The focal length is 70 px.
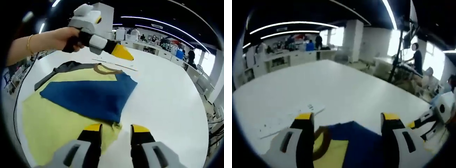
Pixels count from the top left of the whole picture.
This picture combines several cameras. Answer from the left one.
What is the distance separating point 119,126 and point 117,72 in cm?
20.7

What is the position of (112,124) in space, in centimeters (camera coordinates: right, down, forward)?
(-0.6, 7.0, 13.9)

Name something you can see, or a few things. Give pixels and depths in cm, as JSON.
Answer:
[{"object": "brown collar", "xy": [104, 68], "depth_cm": 31.1}, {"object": "white table", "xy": [168, 101], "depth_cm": 19.2}, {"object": "blue panel", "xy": [91, 95], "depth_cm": 18.9}, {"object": "grey sleeve", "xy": [59, 70], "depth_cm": 28.9}, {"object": "long white strip", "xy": [115, 64], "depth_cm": 35.7}, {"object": "garment", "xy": [59, 119], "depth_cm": 12.9}]

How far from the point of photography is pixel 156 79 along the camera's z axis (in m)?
0.282

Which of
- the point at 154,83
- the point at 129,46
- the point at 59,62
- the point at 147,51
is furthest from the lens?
the point at 147,51

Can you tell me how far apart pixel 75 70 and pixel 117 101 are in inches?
10.01

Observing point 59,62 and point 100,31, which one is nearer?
point 59,62

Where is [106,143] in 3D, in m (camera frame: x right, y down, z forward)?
(-0.016, 0.097, 0.109)

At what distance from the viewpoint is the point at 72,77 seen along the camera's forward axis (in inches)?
9.99

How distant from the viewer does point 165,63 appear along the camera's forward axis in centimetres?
50.5

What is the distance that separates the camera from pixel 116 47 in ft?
0.532

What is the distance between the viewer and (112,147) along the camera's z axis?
0.104 metres

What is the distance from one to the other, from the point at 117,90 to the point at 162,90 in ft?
0.559

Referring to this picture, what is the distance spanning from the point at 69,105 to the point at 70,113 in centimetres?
2.6

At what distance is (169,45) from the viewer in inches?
129.44

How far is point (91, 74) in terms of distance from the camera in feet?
0.907

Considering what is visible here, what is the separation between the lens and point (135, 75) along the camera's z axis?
0.950 feet

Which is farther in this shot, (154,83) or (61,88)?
(154,83)
